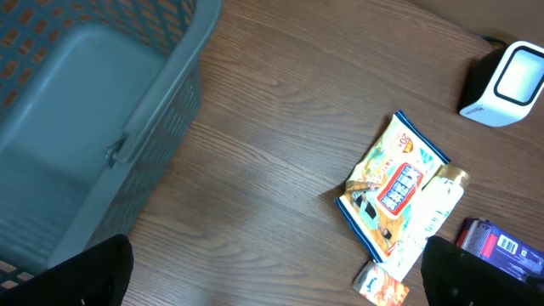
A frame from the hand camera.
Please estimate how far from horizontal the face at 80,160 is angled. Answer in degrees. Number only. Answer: 1
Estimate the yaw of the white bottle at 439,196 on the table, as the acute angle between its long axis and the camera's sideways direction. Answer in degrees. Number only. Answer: 56
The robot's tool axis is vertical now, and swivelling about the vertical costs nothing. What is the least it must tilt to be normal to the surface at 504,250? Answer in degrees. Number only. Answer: 2
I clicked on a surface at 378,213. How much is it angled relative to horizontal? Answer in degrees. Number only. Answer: 19
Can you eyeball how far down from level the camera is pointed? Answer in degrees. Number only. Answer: 82
